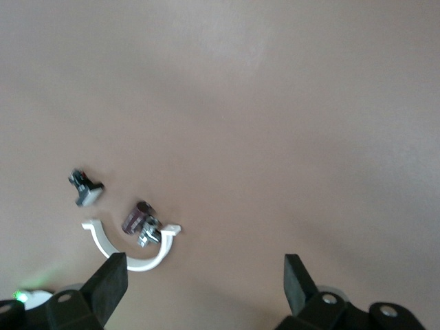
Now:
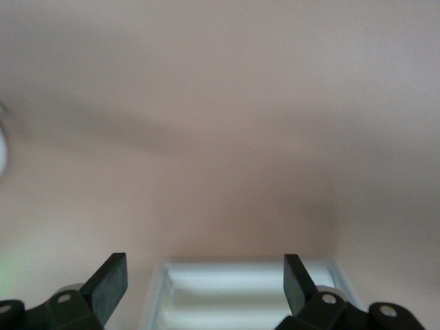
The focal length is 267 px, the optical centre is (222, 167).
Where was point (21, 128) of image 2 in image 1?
[186, 245]
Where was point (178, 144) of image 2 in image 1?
hidden
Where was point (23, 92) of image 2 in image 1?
[199, 227]
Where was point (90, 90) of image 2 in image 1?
[245, 243]
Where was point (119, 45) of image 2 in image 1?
[279, 227]
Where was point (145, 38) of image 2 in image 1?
[298, 230]
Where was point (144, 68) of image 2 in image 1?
[289, 245]
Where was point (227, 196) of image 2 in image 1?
out of view
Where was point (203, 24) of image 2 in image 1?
[344, 236]
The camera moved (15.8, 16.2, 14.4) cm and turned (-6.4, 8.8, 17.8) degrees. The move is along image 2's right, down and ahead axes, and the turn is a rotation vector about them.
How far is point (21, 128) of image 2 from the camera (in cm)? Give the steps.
Same point in image 1: (186, 245)
Lens distortion: small
Without the rotation = (186, 245) rotated by (6.4, -8.8, -17.8) degrees = (167, 229)
Parallax in x = 167 - 21 = 146 px
Pixels from centre = 167 - 222 = -55 px
Depth = (focal length × move right - pixels from centre × move ahead) / parallax = (267 × 15.8 - (-55) × 14.4) / 146 = (4218.6 - (-792)) / 146 = 5010.6 / 146 = 34.3 cm
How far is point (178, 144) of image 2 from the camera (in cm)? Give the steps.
Same point in image 1: hidden, so can't triangulate
Depth by eye ≈ 34.4 cm
